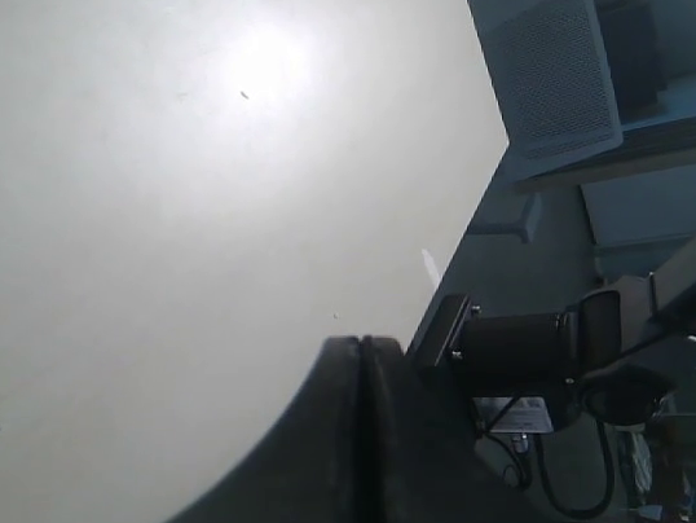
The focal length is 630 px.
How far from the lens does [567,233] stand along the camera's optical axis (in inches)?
167.86

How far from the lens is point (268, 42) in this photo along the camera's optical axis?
0.412 m

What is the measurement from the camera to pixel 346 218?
0.468 meters

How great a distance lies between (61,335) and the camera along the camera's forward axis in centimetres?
26.3

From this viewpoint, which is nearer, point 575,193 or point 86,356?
point 86,356

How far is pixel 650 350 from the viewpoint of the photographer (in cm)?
45.6

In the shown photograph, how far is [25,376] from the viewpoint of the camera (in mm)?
248

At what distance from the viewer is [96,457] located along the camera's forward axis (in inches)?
10.66

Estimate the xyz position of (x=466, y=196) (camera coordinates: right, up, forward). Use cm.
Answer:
(13.1, 7.2, 69.9)

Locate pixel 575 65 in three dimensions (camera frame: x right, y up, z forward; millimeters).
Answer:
(579, 500, 1589)

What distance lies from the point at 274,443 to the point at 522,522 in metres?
0.031

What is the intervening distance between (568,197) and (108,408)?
454.6cm

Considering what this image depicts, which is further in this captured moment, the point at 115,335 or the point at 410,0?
the point at 410,0

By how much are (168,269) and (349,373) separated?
0.232 meters

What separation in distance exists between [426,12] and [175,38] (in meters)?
0.407

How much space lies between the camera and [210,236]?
1.122ft

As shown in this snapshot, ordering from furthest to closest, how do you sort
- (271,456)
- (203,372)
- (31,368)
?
(203,372)
(31,368)
(271,456)

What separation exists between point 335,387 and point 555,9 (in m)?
1.670

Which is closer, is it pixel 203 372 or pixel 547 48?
pixel 203 372

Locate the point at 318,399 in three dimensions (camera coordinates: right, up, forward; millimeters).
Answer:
(-4, -20, 93)

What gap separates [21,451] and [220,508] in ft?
0.692

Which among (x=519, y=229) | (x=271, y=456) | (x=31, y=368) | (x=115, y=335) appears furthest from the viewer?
(x=519, y=229)

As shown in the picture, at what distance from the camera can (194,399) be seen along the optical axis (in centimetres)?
32.0
